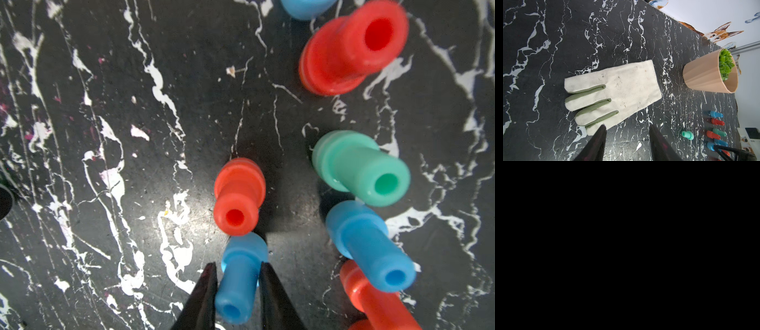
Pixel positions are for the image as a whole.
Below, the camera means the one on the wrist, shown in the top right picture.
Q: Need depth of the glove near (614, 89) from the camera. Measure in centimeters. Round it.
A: 23
